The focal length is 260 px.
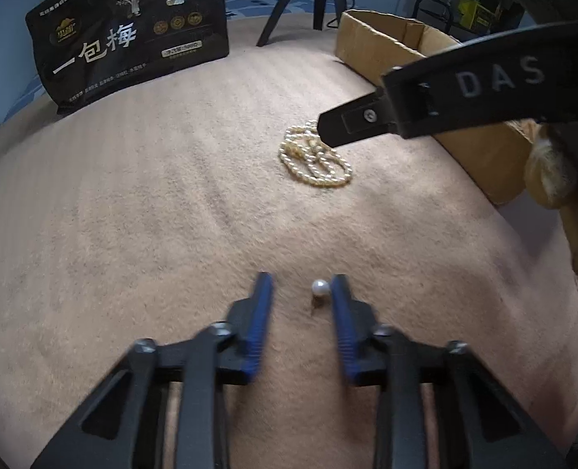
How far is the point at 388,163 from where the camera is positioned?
0.17 m

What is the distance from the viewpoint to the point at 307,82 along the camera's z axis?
0.713ft

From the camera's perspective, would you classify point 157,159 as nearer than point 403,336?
No

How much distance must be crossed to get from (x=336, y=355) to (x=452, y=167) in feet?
0.56

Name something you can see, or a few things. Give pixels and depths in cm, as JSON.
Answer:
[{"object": "single white pearl earring", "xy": [320, 287], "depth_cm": 12.2}]

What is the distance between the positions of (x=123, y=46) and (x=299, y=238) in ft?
0.93

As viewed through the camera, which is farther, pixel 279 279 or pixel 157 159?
pixel 157 159

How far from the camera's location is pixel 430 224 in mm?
147

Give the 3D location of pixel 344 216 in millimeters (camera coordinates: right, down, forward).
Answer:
(32, -11, 146)

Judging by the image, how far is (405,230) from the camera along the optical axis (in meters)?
0.14

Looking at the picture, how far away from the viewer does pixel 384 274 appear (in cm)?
13.1

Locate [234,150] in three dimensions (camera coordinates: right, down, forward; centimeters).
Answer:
(-3.8, -5.8, 16.7)

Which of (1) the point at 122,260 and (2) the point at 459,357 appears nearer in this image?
(2) the point at 459,357

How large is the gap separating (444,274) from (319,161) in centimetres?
11.0

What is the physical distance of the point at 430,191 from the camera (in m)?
0.16

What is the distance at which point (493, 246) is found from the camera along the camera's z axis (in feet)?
0.46

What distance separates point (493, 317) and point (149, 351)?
7.21 inches

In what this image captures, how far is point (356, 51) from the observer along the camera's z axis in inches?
8.28
